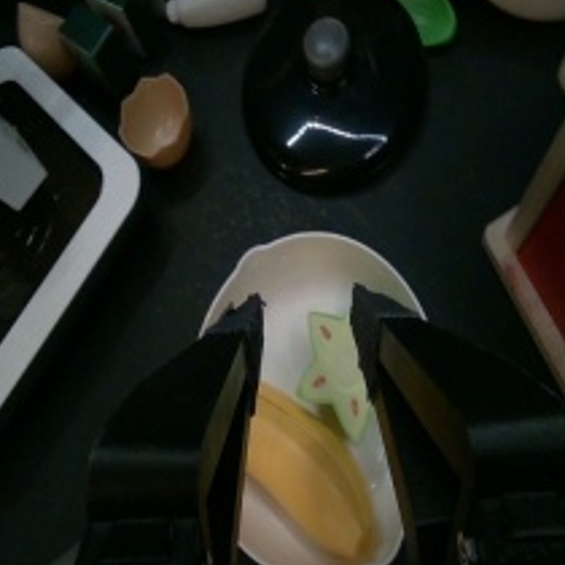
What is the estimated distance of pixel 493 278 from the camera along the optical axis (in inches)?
8.25

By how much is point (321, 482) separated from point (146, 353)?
11.1 cm

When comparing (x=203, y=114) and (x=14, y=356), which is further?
(x=203, y=114)

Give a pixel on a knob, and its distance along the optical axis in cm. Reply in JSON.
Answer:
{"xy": [332, 79], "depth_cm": 23.4}

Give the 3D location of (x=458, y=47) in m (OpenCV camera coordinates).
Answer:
(0.107, -0.107, 0.249)

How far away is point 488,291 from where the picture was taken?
0.208 meters

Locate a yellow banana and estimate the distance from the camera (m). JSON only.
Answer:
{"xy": [305, 469], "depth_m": 0.186}

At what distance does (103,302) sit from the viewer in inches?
9.78

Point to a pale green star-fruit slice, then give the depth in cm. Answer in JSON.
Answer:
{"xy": [340, 380], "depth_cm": 19.6}

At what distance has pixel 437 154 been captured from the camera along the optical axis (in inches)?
9.18

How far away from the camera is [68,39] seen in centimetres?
26.5

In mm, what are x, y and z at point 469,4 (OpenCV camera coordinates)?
(117, -131, 256)

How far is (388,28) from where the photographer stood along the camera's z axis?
247mm

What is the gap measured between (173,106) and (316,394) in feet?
0.512

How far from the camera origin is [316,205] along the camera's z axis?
239 mm

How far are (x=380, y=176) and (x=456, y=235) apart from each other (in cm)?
4.7

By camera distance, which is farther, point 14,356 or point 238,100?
point 238,100

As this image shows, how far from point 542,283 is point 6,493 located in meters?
0.282

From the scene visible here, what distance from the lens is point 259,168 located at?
25.3cm
